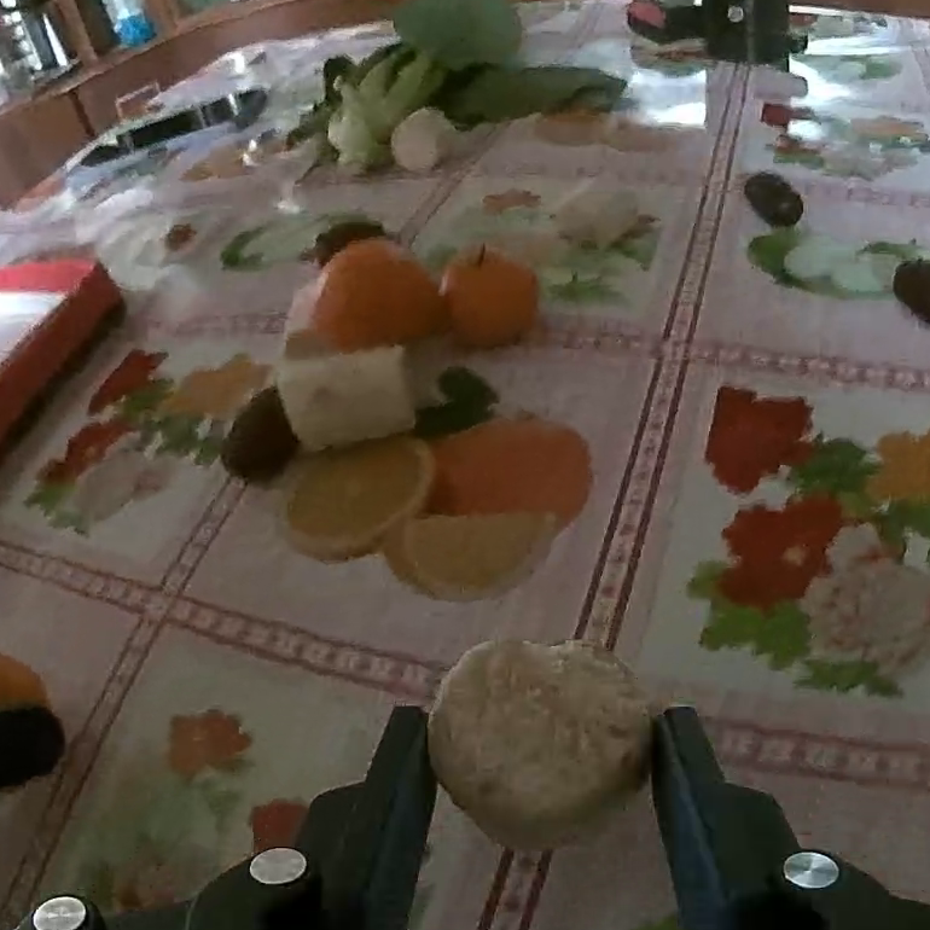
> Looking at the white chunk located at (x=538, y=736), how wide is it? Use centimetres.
3.3 centimetres
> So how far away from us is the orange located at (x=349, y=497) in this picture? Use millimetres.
208 millimetres
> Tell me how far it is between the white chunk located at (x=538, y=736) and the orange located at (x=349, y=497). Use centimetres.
12.3 centimetres
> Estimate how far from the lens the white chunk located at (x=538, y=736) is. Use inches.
4.1 inches
